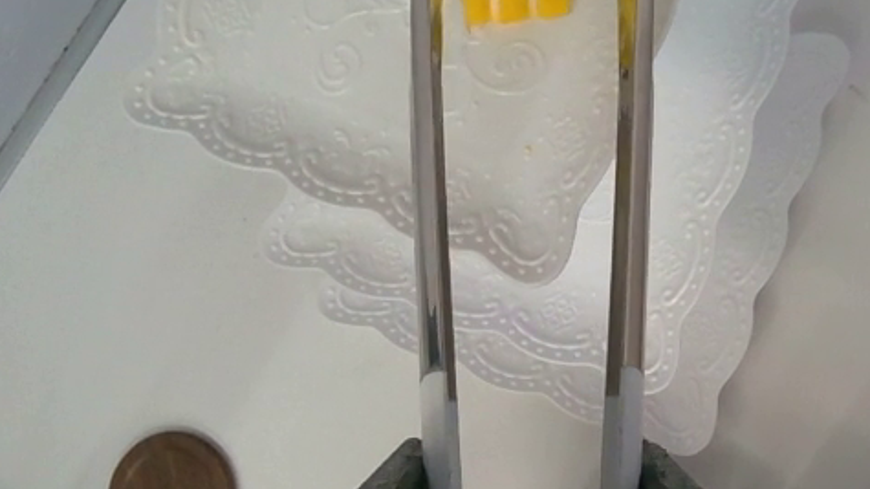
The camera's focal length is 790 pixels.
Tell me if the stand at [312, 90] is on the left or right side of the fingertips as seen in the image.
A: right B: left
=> B
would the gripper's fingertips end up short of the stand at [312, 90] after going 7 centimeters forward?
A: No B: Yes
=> B
